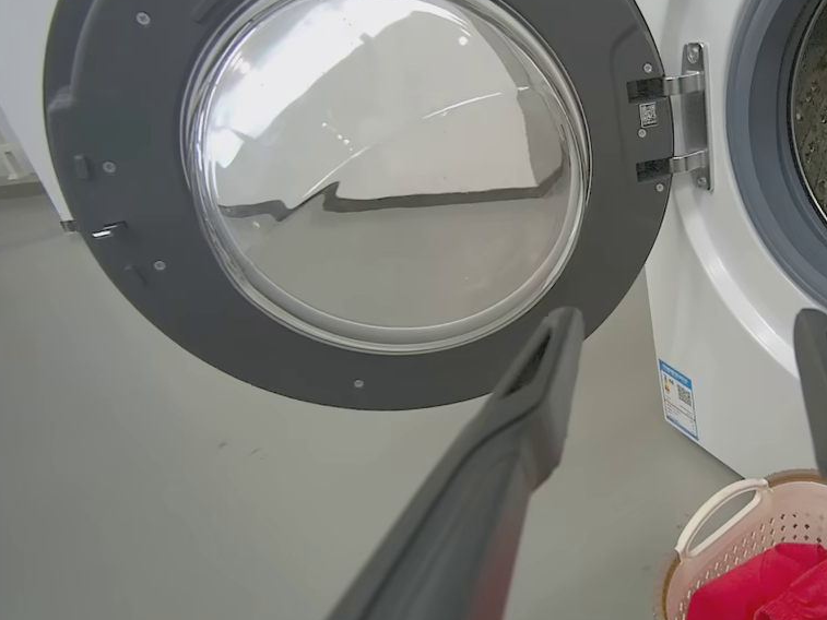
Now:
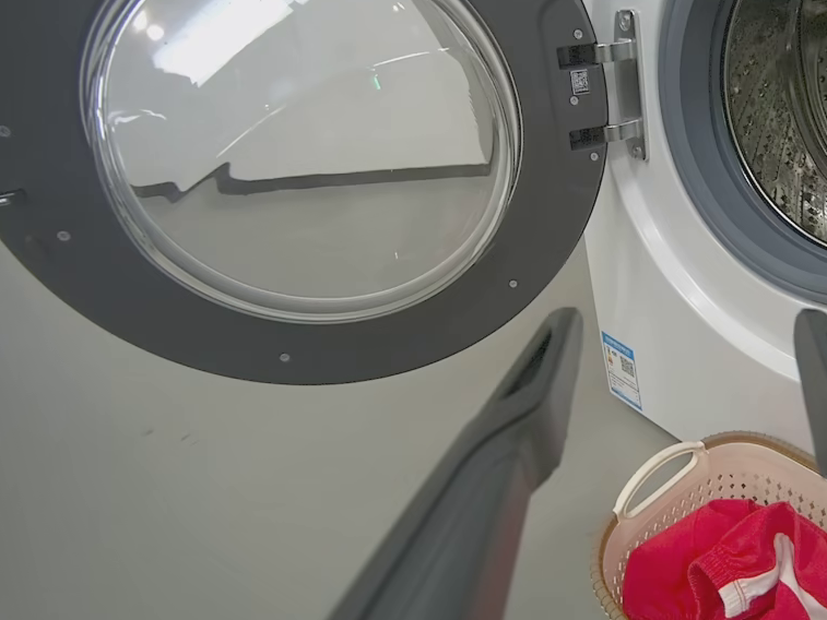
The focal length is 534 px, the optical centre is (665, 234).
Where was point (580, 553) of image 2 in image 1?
[639, 589]
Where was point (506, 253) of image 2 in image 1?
[572, 283]
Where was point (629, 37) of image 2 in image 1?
[697, 70]
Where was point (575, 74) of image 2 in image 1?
[643, 107]
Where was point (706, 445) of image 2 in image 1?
[769, 483]
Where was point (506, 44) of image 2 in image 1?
[578, 78]
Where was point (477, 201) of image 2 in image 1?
[550, 231]
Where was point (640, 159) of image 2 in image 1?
[705, 190]
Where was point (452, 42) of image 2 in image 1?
[528, 78]
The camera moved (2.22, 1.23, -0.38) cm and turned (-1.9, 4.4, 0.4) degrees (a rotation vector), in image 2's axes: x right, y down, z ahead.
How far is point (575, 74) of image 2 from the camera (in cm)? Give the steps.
Same point in image 1: (643, 107)
Lens distortion: small
Corrected for the turn = (643, 107) rotated by (1.9, -4.4, -0.4) degrees = (600, 88)
Parallax in x = 600 - 575 = 25 px
Pixels from centre = 600 - 665 = -65 px
Depth = (focal length * move right - pixels from centre * move ahead) / parallax = (534 * 2.22 - (-65) * (-0.38)) / 25 = (1185.48 - 24.7) / 25 = 1160.78 / 25 = 46.4 cm
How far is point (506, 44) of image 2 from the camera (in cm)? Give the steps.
Same point in image 1: (578, 78)
Lens distortion: small
Corrected for the turn = (578, 78) rotated by (1.9, -4.4, -0.4) degrees = (533, 57)
Parallax in x = 533 - 506 = 27 px
Pixels from centre = 533 - 665 = -132 px
Depth = (focal length * move right - pixels from centre * move ahead) / parallax = (534 * 2.22 - (-132) * (-0.38)) / 27 = (1185.48 - 50.16) / 27 = 1135.32 / 27 = 42.0 cm
